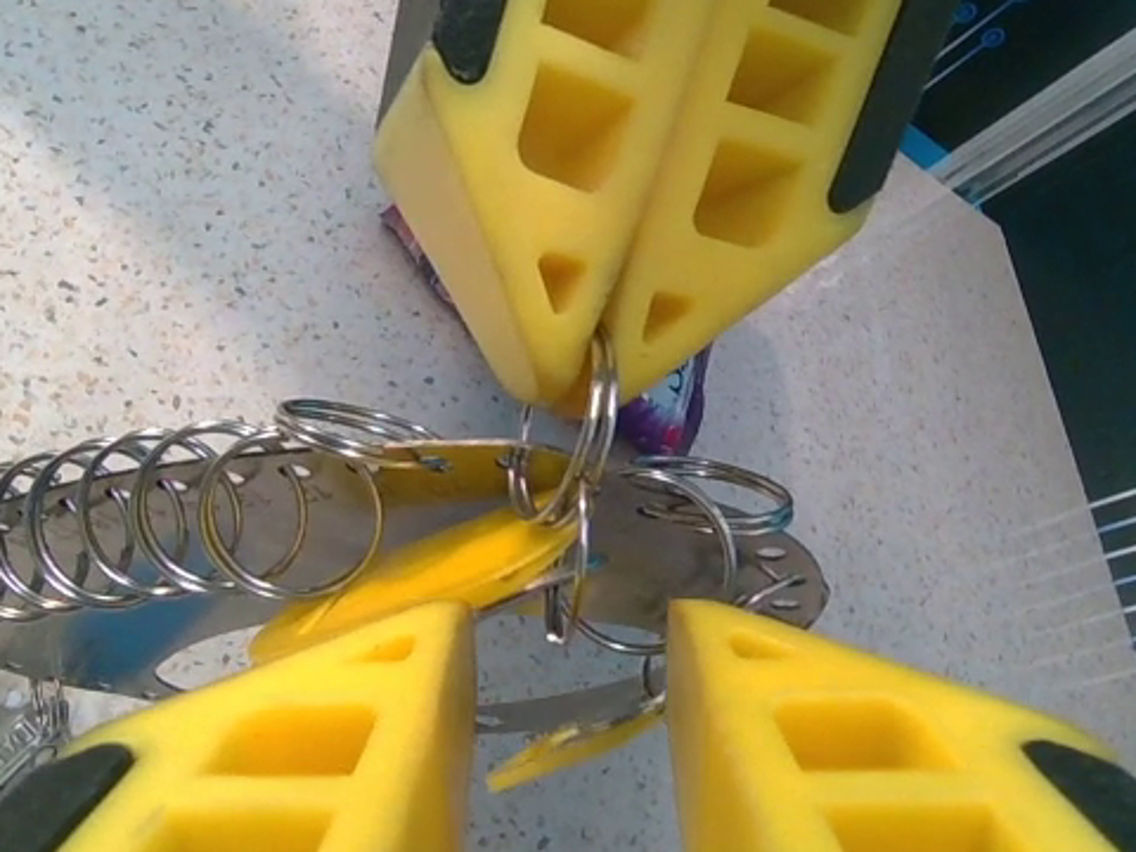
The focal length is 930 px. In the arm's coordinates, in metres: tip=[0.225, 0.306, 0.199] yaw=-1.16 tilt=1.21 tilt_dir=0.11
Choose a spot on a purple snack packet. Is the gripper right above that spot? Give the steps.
Purple snack packet: pixel (656, 422)
Where the gripper would land: (74, 839)
Gap right in the picture ~ 0.170 m
Gap up in the picture ~ 0.157 m
Picture right, in the arm's axes = (cos(yaw), sin(yaw)) = (cos(-1.16), sin(-1.16)) = (0.399, -0.917)
Picture up, in the arm's axes = (-sin(yaw), cos(yaw)) = (0.917, 0.399)
Move = gap right * picture right + gap up * picture up = 0.170 * (0.399, -0.917) + 0.157 * (0.917, 0.399) = (0.212, -0.093) m
New position = tip + move = (0.225, 0.306) + (0.212, -0.093) = (0.437, 0.213) m
Distance to move = sqrt(0.212**2 + (-0.093)**2) = 0.232 m
Lined up (within 0.02 m)? 0.232 >= 0.02, so no
